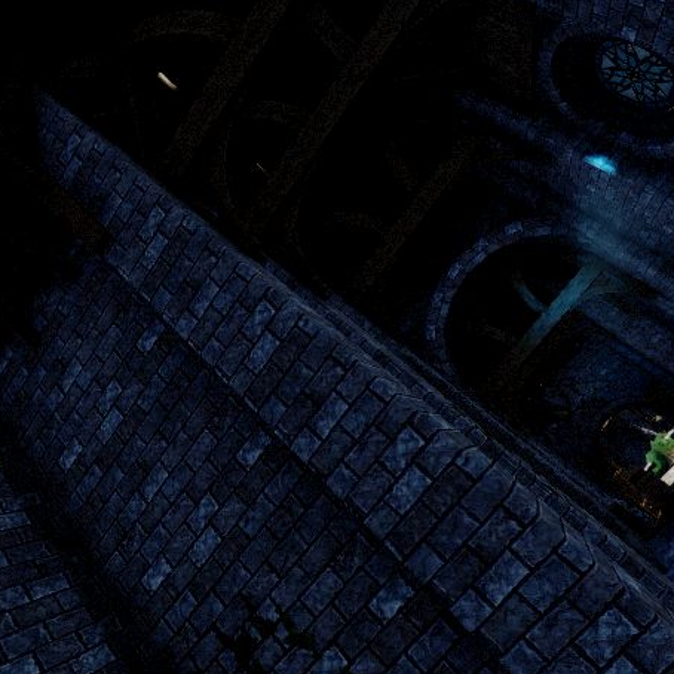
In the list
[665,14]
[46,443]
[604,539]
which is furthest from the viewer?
[665,14]

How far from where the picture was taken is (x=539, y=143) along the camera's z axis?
9.11 metres

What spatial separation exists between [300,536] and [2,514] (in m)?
2.97

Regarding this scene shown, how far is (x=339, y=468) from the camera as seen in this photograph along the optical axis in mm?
3261

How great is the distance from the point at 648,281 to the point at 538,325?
244 centimetres

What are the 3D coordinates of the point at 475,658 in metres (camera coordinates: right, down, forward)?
(0.91, 2.12, 2.99)

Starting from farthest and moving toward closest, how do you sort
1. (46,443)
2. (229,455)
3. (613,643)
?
(46,443) → (229,455) → (613,643)

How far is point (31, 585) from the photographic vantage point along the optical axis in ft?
12.6

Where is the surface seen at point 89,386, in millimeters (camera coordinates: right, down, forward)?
(-2500, 518, 4682)

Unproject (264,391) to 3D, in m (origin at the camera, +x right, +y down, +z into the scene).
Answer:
(-0.56, 0.43, 3.59)

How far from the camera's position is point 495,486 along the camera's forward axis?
2.87 metres

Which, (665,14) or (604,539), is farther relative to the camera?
(665,14)

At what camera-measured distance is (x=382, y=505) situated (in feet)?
10.2

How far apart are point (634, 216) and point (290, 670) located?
1002 cm

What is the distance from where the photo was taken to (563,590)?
264cm

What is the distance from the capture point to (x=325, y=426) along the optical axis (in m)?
3.35

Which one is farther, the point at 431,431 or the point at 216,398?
the point at 216,398

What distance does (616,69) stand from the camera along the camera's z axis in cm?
725

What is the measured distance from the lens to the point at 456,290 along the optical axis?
39.7ft

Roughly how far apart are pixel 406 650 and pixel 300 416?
70.4 inches

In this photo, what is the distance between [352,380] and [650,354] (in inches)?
631

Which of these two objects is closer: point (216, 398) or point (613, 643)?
point (613, 643)

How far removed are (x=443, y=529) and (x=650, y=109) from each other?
753 cm
